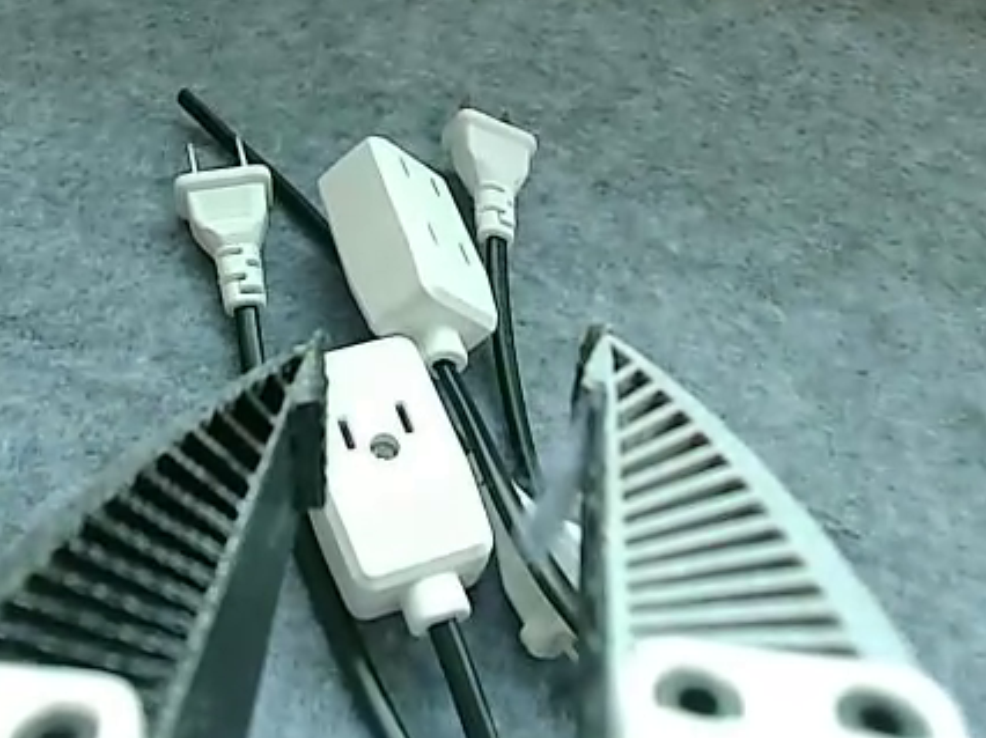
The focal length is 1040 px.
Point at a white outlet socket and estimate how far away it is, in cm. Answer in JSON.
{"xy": [390, 475], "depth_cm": 18.1}
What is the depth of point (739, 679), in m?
0.075
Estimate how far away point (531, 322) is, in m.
0.238
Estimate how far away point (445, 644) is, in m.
0.171
